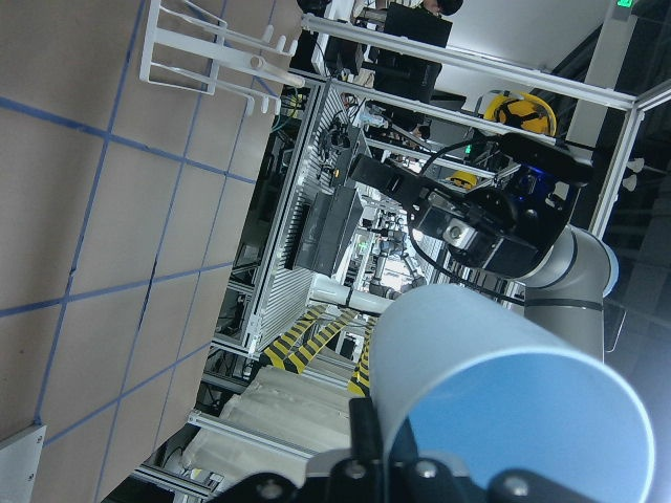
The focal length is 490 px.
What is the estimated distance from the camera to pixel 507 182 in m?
0.41

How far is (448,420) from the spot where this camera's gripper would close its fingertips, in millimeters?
49

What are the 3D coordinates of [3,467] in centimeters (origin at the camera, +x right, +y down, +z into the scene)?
(-44.5, 28.6, 64.2)

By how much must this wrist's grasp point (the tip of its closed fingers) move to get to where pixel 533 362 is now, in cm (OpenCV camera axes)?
(5.7, -1.9, 1.4)

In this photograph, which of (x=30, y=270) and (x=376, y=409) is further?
(x=30, y=270)

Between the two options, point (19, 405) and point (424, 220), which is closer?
point (424, 220)

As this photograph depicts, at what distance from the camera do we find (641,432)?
0.14m

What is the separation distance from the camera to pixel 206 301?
126.6 centimetres

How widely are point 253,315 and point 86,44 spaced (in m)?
1.53

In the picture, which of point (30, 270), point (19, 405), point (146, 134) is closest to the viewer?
point (30, 270)

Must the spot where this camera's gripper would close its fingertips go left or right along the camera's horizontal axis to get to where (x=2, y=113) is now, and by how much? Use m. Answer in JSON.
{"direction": "left", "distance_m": 0.355}

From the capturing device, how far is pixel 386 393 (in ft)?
0.46

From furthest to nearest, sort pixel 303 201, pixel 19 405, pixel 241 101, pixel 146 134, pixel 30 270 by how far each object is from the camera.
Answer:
pixel 303 201 > pixel 241 101 > pixel 146 134 > pixel 19 405 > pixel 30 270

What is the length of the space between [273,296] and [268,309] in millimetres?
62

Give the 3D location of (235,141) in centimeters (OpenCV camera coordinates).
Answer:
(-23.9, -25.9, 113.0)

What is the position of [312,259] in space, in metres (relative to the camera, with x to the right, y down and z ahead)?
(-0.113, 0.026, 2.152)

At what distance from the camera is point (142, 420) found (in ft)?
3.57

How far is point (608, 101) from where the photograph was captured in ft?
4.05

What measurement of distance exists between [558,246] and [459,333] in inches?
12.83

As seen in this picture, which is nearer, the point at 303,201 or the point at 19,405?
the point at 19,405

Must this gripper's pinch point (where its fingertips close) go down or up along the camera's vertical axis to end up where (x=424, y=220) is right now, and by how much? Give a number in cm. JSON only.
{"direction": "up", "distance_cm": 8.3}

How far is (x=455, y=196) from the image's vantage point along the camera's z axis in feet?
1.28

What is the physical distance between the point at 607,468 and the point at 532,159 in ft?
0.97

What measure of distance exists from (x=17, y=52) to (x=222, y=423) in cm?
117.5

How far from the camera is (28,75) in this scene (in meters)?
0.51

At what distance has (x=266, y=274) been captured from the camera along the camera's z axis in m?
1.99

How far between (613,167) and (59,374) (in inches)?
53.21
